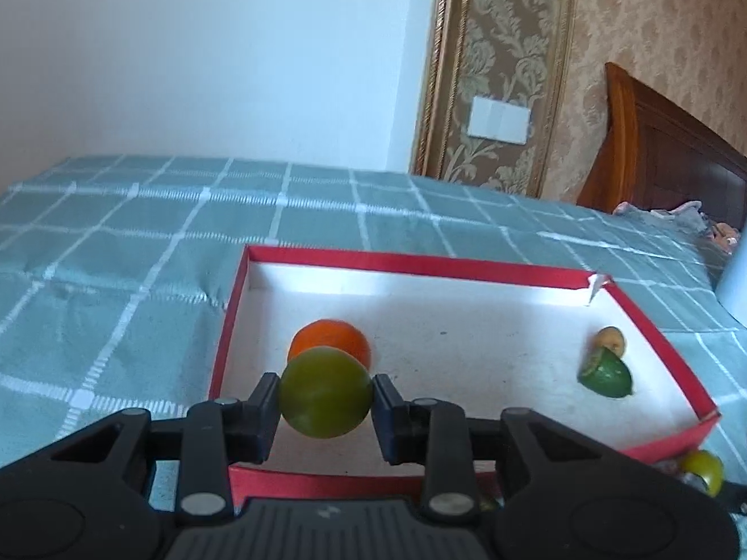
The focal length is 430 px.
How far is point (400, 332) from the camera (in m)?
0.283
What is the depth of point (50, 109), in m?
0.653
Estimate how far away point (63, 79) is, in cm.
63.4
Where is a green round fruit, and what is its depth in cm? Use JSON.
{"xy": [325, 388], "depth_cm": 12.6}
